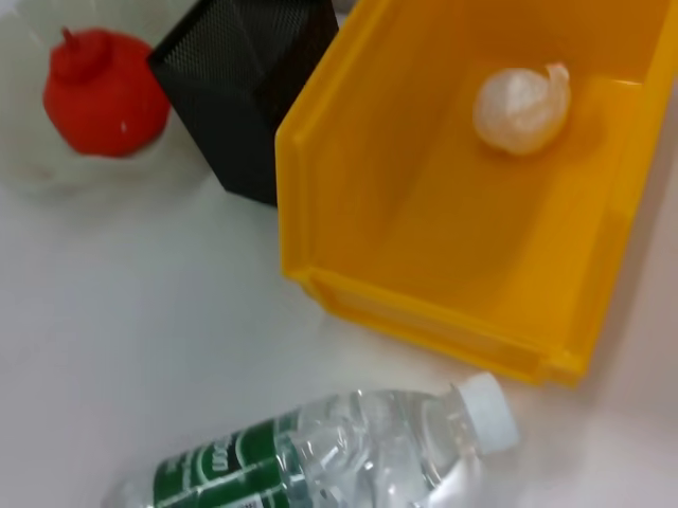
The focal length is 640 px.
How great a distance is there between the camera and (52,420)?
358mm

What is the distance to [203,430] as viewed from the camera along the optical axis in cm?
33.6

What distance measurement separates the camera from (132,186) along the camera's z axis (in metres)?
0.44

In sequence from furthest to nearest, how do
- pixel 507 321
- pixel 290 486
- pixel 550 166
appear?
pixel 550 166, pixel 507 321, pixel 290 486

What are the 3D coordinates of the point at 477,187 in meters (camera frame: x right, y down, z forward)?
(0.076, -0.040, 0.373)

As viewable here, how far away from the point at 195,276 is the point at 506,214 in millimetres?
187

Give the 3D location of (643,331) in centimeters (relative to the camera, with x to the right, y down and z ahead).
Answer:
(14.4, 3.7, 31.4)

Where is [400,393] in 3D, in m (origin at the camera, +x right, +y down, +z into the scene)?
(0.025, 0.062, 0.290)

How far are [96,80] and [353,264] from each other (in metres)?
0.22

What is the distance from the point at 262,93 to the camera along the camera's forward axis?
0.31 m

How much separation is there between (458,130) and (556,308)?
0.433 ft

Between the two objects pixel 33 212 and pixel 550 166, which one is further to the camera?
pixel 33 212

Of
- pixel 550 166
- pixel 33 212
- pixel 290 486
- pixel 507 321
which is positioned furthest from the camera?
pixel 33 212

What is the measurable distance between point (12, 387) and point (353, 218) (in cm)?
22.3

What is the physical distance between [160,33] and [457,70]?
9.49 inches

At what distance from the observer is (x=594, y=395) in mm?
304

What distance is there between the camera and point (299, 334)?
0.35 metres

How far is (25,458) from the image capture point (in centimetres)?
34.9

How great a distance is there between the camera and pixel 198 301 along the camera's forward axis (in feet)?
1.24

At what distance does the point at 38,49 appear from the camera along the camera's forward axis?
1.620ft

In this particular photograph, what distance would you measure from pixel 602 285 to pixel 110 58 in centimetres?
33.9

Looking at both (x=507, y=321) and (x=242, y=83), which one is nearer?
(x=507, y=321)

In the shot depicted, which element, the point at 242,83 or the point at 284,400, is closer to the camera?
the point at 284,400
